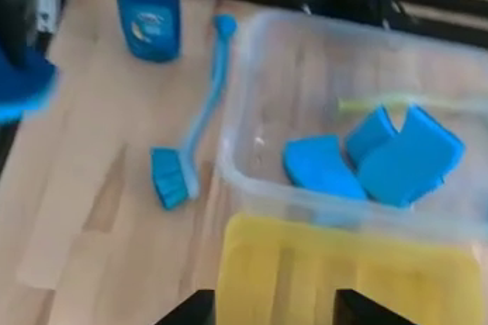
How far does the blue brush at (x=175, y=172) sit from the gripper fingertips?
(a) 18.6cm (b) 8.8cm (c) 39.3cm
(c)
Should the TCP slide left or right to align with the yellow tray at (x=290, y=262)?
(a) right (b) left
(a)
How far must the end effector move forward until its tips are level with the yellow tray at (x=290, y=262)?
(a) 70.4cm (b) 35.4cm (c) 139.7cm (d) 17.9cm
(b)
